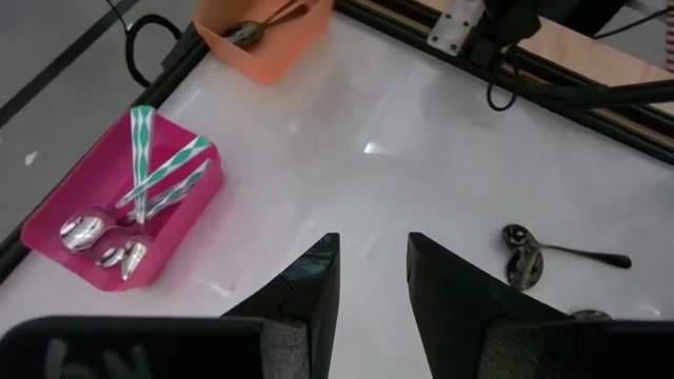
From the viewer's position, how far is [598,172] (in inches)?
18.68

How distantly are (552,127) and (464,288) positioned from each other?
1.735 feet

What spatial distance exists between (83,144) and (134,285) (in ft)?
4.298

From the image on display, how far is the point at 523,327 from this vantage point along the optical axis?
4.9 centimetres

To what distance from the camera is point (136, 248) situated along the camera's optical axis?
1.234 feet

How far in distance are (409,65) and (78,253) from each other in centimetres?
49.8

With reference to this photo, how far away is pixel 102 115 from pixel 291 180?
135.5 centimetres

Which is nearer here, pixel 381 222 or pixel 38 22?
pixel 381 222

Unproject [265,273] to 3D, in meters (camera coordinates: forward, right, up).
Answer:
(0.406, -0.088, -0.096)

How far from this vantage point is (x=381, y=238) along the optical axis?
1.402 ft

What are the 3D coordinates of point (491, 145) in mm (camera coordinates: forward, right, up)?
(481, 214, 66)

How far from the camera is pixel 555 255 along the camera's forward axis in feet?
1.410

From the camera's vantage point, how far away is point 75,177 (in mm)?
371

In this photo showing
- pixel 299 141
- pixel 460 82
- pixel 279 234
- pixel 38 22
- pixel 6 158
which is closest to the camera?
pixel 279 234

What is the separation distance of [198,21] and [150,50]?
117.7 cm

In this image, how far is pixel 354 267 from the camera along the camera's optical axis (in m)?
0.413

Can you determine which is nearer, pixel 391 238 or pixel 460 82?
pixel 391 238

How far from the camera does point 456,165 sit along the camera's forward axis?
1.533 ft

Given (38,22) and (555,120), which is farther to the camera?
(38,22)

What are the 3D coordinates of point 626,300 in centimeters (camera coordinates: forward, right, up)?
(41.4, 35.1, -13.3)

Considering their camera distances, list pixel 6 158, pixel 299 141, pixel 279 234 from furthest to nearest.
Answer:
pixel 6 158 → pixel 299 141 → pixel 279 234

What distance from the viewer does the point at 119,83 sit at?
57.21 inches

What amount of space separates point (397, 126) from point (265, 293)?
44.2 cm
